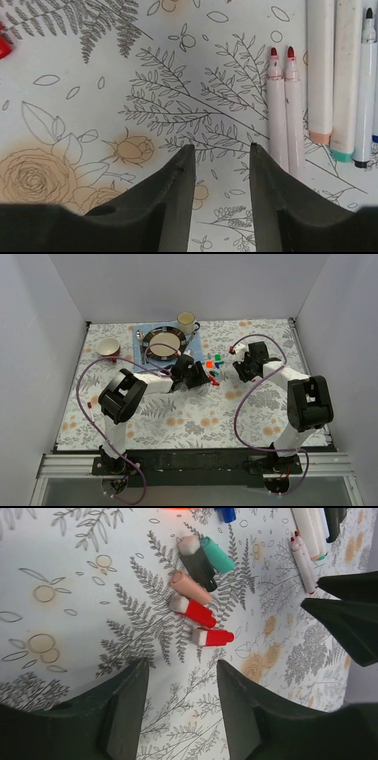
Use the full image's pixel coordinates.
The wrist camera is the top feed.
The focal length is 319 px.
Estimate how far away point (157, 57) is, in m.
0.16
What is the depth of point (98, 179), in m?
0.17
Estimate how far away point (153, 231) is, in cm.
6.3
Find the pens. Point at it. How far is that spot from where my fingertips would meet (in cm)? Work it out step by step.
Where the fingertips would meet: pixel (222, 151), depth ≈ 14.9 cm
Pens: pixel (320, 34), depth ≈ 15.9 cm
Forward = object depth − fingertip depth = 15.9 − 14.9 = 1.0 cm
Right of the fingertips ≈ 4.9 cm
Down from the fingertips ≈ -5.7 cm
Straight-line distance = √(forward² + right² + down²) = √(1.0² + 4.9² + (-5.7)²) = 7.6 cm
